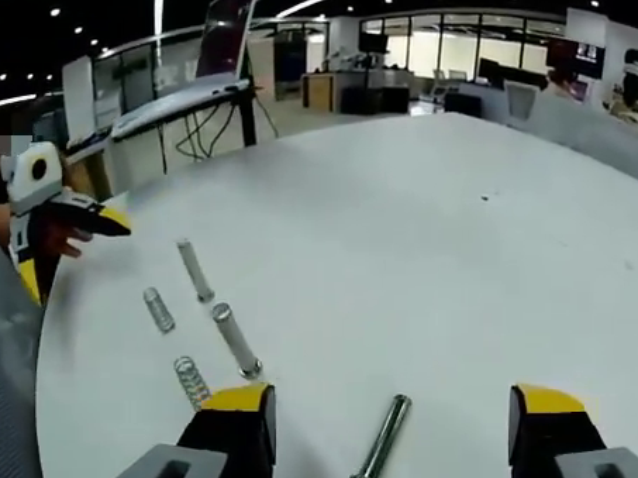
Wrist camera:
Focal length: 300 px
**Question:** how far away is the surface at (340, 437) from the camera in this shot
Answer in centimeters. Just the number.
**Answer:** 13.8

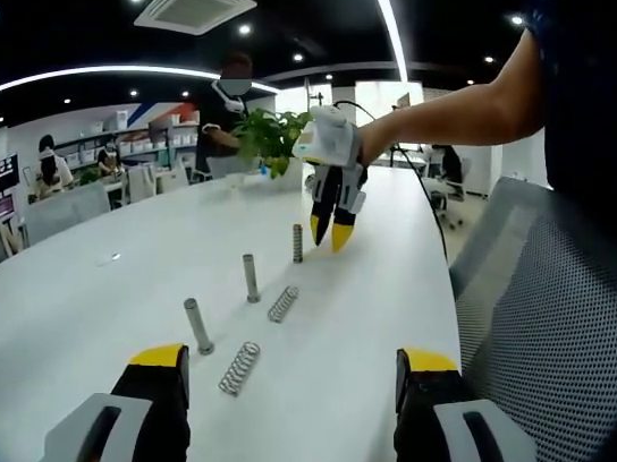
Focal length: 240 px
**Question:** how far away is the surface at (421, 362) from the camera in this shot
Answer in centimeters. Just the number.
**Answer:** 8.6

